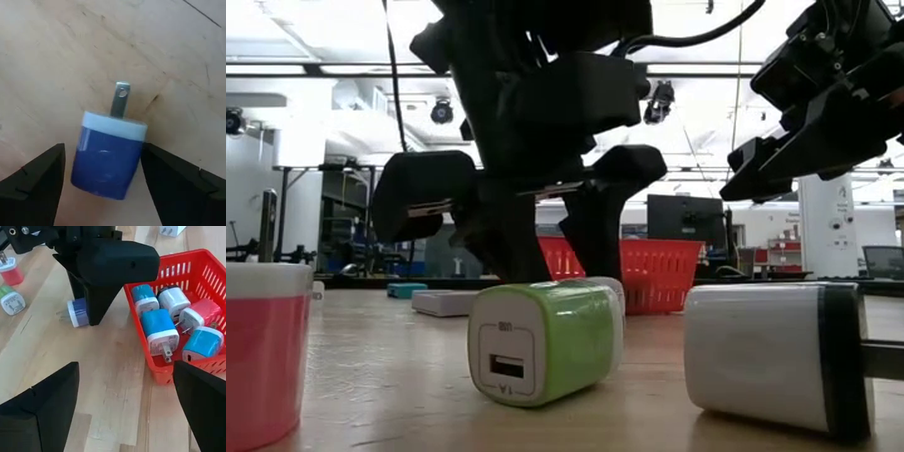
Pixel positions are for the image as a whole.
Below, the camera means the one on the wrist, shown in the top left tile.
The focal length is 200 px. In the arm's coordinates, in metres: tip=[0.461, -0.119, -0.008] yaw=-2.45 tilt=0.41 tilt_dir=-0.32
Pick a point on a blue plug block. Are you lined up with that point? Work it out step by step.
Blue plug block: pixel (107, 154)
Going straight down, the gripper lands at: (106, 150)
Error right in the image: about 0.004 m
Error up in the image: about 0.002 m
Image right, in the arm's axes = (cos(yaw), sin(yaw)) = (cos(-2.45), sin(-2.45)) = (-0.770, -0.638)
Image up, in the arm's axes = (-sin(yaw), cos(yaw)) = (0.638, -0.770)
Move = error right * image right + error up * image up = 0.004 * (-0.770, -0.638) + 0.002 * (0.638, -0.770) = (-0.002, -0.004) m
Target = tip + move = (0.461, -0.119) + (-0.002, -0.004) = (0.459, -0.123) m
Length of the move = sqrt((-0.002)^2 + (-0.004)^2) = 0.004 m
Lined up (within 0.02 m)? 0.004 < 0.02, so yes
